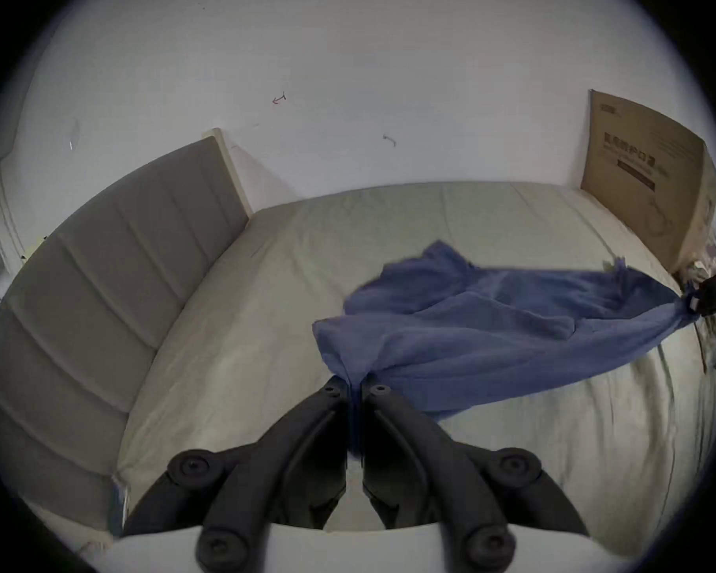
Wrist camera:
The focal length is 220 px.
> What distance is there between the point at x=362, y=215 and the point at x=438, y=165? Give it in meters. Just the number.
0.387
> Q: distance between the point at x=203, y=293 and the point at x=255, y=396? Give it in meters. Just the number.
0.355
> closer one? the point at x=287, y=217 / the point at x=255, y=396
point at x=255, y=396
